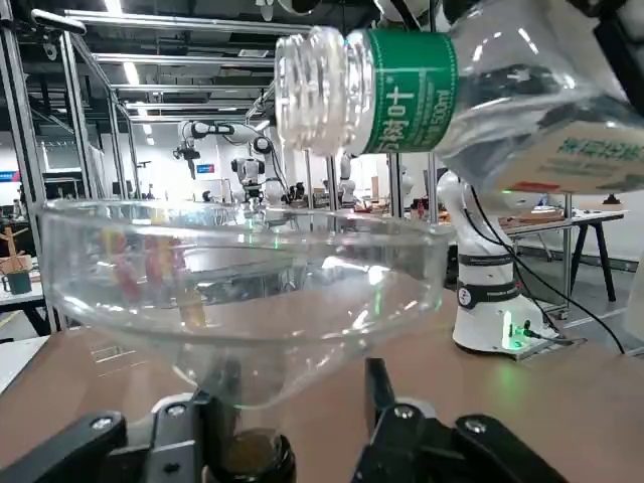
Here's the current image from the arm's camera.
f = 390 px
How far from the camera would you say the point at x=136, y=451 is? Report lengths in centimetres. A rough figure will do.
Its depth is about 9 centimeters.
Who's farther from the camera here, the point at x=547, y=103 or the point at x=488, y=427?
The farther one is the point at x=547, y=103.
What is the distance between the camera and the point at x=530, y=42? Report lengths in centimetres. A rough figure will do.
Approximately 20 centimeters.
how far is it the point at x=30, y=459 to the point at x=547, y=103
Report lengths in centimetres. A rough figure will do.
That's roughly 24 centimeters.
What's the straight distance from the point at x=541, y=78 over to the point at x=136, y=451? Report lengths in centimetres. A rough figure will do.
Estimated: 23 centimeters.
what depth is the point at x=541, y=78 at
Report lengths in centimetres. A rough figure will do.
Depth: 20 centimeters.
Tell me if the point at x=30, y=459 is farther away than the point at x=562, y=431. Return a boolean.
false
